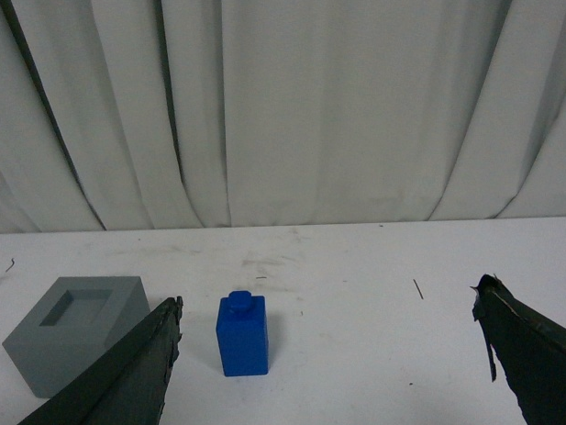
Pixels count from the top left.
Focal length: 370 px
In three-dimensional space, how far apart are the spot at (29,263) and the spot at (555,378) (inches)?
Approx. 24.9 in
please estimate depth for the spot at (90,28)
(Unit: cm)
Approx. 42.9 cm
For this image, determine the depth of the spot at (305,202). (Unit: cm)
Approx. 57.9 cm
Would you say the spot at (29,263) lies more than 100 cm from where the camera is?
No
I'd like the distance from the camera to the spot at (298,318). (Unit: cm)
Approx. 43.0 cm
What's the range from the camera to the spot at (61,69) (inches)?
Approx. 17.7 in
